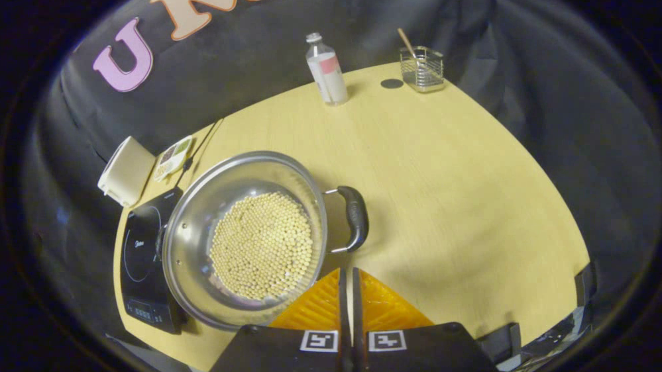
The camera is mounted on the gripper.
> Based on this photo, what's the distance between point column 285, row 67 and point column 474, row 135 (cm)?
50.5
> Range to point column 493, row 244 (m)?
0.199
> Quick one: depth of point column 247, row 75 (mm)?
494
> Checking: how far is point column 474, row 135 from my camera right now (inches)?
11.8
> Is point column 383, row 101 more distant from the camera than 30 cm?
Yes
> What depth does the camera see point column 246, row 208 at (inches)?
13.4
